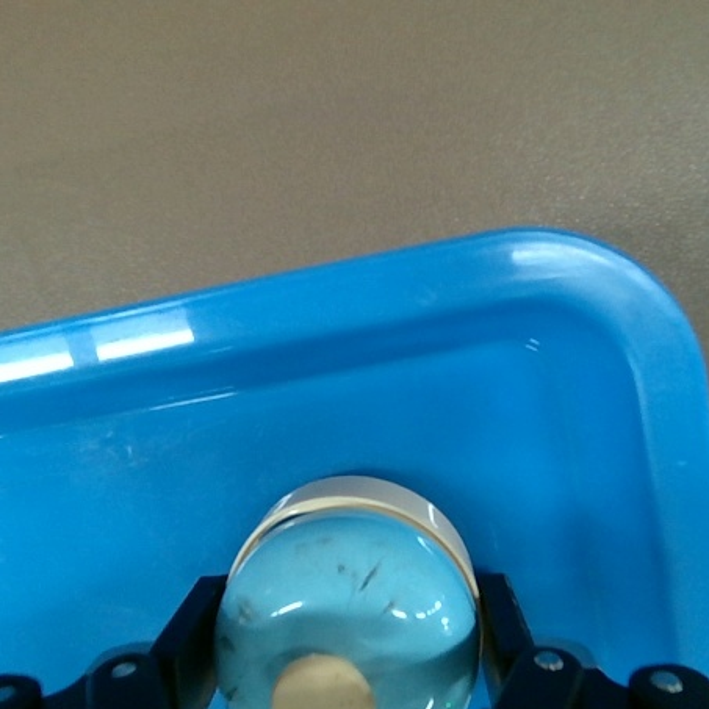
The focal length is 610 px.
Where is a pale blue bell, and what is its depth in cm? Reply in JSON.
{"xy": [349, 619], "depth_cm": 11.5}
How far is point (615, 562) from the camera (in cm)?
13.7
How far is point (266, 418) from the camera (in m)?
0.15
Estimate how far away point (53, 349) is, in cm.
12.6
